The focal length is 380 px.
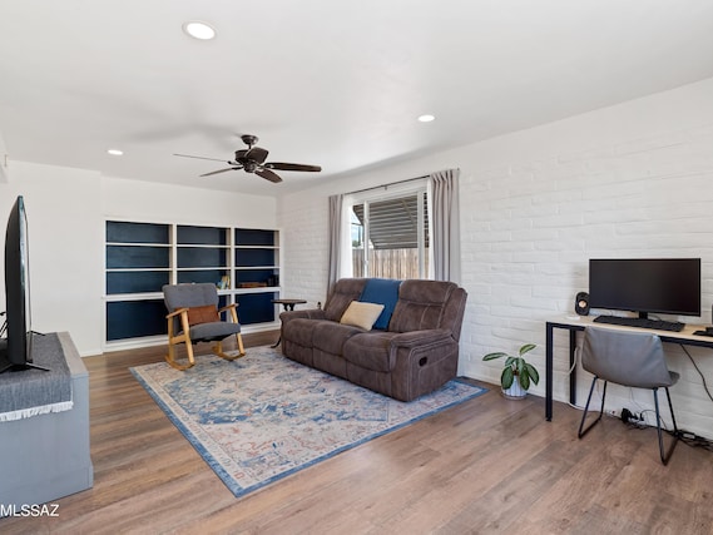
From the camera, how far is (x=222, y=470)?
2168 millimetres

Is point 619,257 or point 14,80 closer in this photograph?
point 14,80

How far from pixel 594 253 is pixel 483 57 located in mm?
1816

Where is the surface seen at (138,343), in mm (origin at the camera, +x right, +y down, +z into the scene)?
(-3019, 1057, 5259)

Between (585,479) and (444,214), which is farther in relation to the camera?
(444,214)

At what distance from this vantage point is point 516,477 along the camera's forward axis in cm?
213

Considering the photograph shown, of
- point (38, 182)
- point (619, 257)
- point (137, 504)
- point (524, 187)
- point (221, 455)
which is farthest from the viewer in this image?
point (38, 182)

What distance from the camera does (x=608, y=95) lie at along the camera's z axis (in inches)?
111

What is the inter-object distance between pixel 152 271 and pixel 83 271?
93 cm

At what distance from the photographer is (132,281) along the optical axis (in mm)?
5444

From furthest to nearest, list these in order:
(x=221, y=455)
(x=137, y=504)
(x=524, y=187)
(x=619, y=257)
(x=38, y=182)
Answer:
(x=38, y=182) → (x=524, y=187) → (x=619, y=257) → (x=221, y=455) → (x=137, y=504)

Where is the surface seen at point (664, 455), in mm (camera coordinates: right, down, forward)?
(1887, 1152, 2379)

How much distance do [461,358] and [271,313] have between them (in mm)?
3884

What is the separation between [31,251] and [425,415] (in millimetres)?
4753

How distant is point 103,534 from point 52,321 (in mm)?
3897

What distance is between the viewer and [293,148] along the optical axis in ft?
13.2

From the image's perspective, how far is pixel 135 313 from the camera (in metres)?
5.44

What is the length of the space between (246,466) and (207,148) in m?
3.10

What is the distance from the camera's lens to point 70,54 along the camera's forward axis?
7.15ft

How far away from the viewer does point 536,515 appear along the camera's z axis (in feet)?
5.98

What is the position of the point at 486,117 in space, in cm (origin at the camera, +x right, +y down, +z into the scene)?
(109, -126, 323)

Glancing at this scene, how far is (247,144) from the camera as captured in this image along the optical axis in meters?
3.67

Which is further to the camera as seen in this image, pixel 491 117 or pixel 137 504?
pixel 491 117
